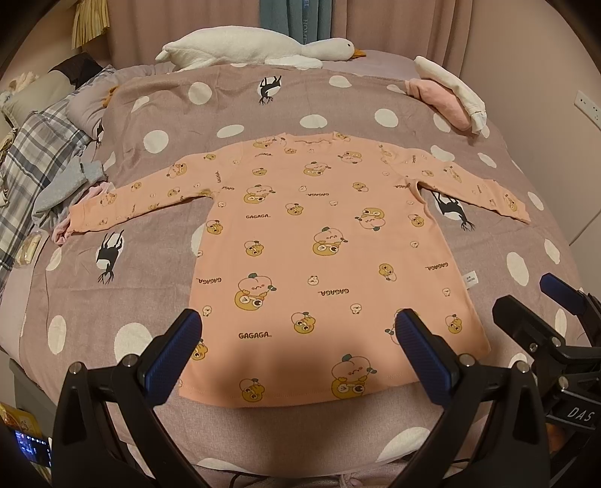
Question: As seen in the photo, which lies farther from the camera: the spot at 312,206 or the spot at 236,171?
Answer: I'd go with the spot at 236,171.

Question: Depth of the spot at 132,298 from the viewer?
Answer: 0.242 m or so.

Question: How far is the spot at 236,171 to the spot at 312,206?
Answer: approx 0.163 m

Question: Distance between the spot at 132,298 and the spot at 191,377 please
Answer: It comes to 0.138 m.

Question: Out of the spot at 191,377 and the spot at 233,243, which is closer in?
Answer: Looks like the spot at 191,377.

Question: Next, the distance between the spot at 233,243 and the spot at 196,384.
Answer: I'd say 0.180 m.

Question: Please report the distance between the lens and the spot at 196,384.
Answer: I'd estimate 0.188 m.

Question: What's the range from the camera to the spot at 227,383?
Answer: Looks like 0.192 m.

